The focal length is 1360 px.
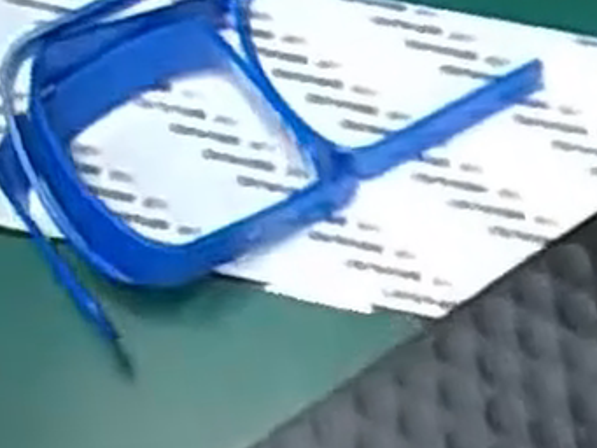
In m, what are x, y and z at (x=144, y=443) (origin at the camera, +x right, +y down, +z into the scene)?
(-0.042, 0.060, 0.374)

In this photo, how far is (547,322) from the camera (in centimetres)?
37.6

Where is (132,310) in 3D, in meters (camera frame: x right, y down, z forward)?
(-0.047, 0.024, 0.386)

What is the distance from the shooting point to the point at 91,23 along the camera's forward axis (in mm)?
381

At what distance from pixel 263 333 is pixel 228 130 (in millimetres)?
64

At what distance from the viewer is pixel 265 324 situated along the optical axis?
38.4cm

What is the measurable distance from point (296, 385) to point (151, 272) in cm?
5.1

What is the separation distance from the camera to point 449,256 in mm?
387

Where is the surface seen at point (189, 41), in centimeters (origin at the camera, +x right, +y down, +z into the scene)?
(-3.2, -5.4, 40.4)

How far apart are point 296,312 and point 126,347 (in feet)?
0.16

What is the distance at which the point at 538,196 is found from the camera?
39.2 cm

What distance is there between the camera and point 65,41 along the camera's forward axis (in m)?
0.38

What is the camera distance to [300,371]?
378mm

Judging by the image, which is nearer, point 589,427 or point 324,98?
point 589,427

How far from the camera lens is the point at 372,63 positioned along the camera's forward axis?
1.348ft

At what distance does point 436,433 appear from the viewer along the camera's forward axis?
0.37 metres

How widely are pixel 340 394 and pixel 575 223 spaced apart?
8.4 centimetres

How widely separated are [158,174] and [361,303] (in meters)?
0.07
